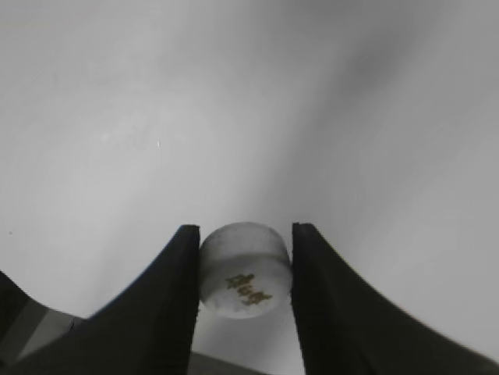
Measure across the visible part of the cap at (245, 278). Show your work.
True size ~ 2.9 cm
Edges: (243, 222), (247, 318)
Apparent size = sqrt((247 - 243)**2 + (318 - 222)**2) = 96 px
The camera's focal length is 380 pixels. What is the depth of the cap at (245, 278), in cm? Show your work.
Depth = focal length * true size / apparent size = 380 * 2.9 / 96 = 11.5 cm
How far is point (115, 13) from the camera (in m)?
0.224
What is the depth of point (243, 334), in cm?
32.7
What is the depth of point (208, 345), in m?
0.330
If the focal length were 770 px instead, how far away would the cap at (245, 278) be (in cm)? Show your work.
Depth = focal length * true size / apparent size = 770 * 2.9 / 96 = 23.3 cm
